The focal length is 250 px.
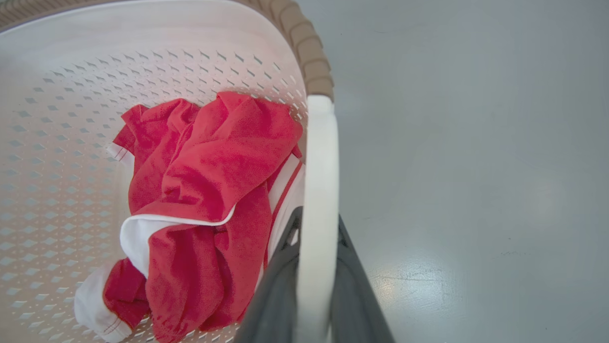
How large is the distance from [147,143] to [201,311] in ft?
0.491

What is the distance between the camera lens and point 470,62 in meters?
0.233

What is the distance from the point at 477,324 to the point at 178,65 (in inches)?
14.08

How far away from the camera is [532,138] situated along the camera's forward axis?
0.221 metres

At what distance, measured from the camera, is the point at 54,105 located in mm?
198

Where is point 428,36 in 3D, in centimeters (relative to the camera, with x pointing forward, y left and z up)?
(24.3, -12.7, 13.8)

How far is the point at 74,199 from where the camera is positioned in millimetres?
226

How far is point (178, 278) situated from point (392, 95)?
248 millimetres

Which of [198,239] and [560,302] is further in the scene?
[560,302]

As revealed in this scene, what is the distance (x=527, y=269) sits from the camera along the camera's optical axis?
0.742 feet

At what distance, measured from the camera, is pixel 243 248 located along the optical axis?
6.42 inches

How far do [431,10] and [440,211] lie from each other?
20.7cm

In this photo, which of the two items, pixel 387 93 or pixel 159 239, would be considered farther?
pixel 387 93

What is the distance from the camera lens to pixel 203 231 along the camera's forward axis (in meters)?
0.166

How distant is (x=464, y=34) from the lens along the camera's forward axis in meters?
0.234

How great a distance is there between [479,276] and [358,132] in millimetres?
191

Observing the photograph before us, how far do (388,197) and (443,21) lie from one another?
188 mm

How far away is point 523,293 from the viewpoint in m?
0.228

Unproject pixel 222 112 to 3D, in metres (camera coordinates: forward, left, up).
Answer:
(0.178, 0.059, 0.042)

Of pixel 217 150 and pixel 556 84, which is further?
pixel 556 84

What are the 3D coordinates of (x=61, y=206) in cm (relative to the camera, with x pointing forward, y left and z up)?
(21.8, 22.0, -3.1)
